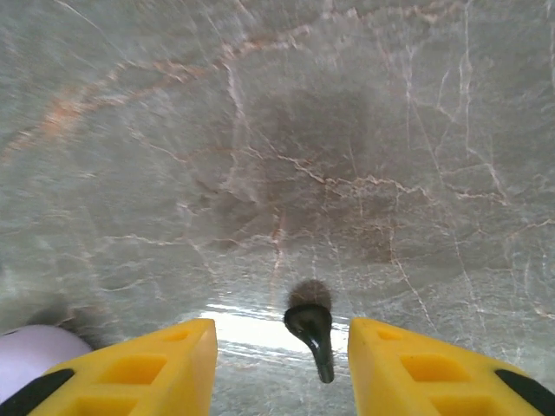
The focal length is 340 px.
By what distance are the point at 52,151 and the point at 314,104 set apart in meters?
0.093

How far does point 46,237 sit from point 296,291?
0.095m

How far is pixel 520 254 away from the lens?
10.9 centimetres

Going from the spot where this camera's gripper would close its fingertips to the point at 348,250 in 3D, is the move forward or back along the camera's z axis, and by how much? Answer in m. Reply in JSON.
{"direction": "forward", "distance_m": 0.022}

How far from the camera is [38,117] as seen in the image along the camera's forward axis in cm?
11.6

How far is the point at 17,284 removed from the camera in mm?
132

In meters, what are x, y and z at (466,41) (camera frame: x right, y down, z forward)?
(0.054, -0.048, 0.097)

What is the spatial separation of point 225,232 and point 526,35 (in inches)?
4.28

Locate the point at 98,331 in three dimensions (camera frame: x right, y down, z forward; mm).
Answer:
(-72, 50, 133)

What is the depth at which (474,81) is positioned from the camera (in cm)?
10.0

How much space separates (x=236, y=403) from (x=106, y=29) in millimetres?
143

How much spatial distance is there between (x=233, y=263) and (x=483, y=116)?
3.67 inches

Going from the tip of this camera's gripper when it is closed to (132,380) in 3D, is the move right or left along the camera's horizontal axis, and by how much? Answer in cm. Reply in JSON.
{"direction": "left", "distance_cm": 3.2}

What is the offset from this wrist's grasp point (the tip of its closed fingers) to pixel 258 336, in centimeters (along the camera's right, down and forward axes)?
(-0.9, 1.4, 3.3)

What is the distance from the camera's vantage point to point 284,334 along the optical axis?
0.409 feet

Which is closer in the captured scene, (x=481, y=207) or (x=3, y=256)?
(x=481, y=207)

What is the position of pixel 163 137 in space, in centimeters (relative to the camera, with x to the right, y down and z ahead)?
(-3.9, -2.3, 11.3)

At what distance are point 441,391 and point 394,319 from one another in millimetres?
64

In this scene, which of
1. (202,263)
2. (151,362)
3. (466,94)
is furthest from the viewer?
(202,263)

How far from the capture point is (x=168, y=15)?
10.4 cm

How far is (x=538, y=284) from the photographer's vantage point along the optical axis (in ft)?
0.363

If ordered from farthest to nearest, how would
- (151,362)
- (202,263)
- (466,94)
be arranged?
1. (202,263)
2. (466,94)
3. (151,362)

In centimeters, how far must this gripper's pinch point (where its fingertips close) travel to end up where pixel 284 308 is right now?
2.9

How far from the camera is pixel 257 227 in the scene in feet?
0.383

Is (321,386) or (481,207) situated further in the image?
(321,386)

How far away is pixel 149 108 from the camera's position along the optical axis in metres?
0.111
